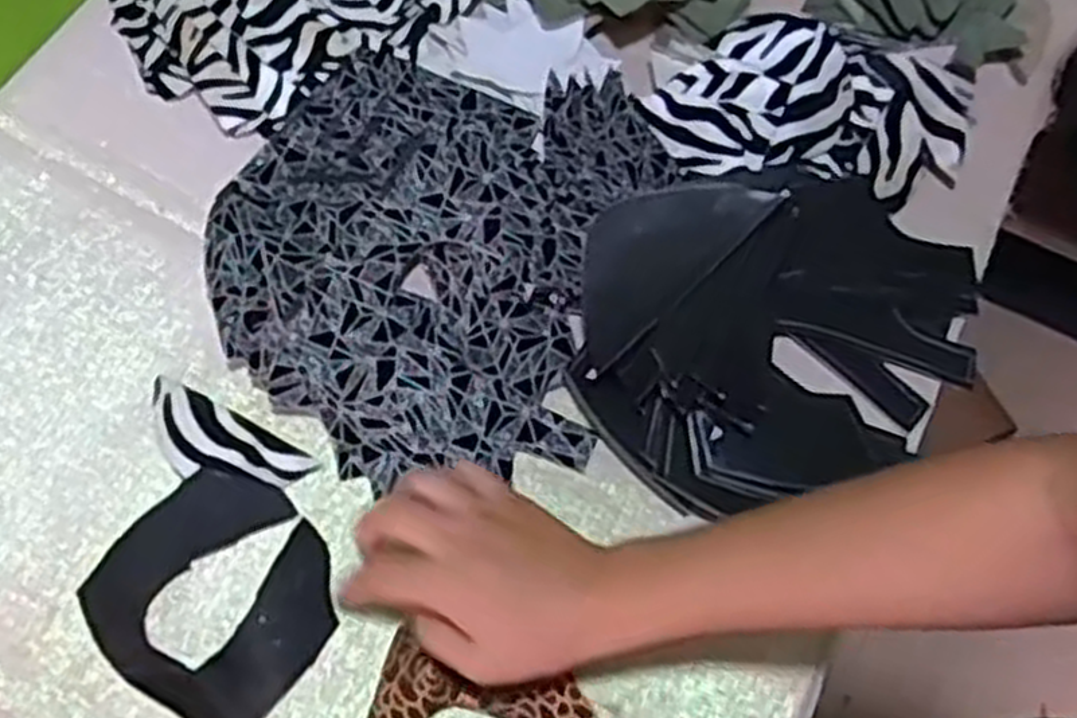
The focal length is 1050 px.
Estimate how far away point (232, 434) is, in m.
0.573
